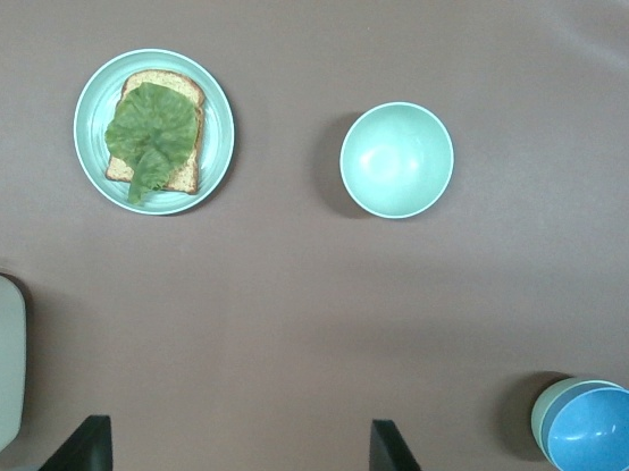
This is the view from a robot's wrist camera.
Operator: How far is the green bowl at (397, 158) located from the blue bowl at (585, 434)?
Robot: About 456mm.
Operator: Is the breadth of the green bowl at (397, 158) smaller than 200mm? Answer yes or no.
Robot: Yes.
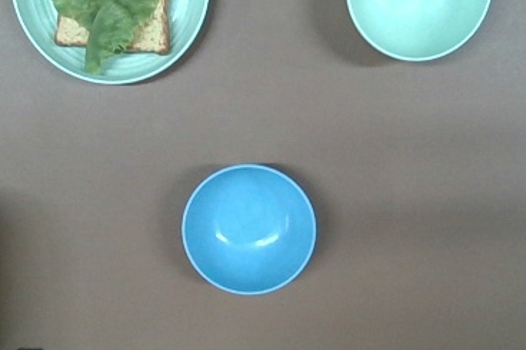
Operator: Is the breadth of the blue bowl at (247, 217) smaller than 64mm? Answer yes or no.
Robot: No.
